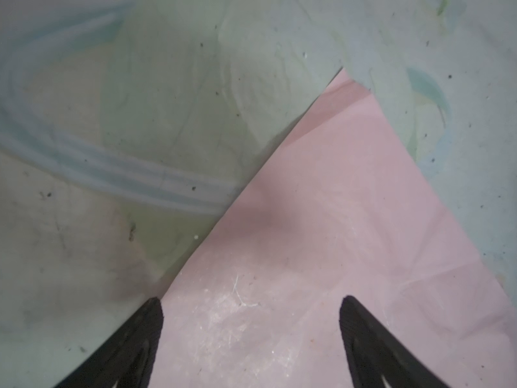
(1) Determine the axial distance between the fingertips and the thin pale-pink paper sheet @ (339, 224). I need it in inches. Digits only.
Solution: 2.1
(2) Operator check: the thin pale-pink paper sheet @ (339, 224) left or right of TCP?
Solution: right
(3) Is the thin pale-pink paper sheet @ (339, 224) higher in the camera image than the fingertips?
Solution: yes
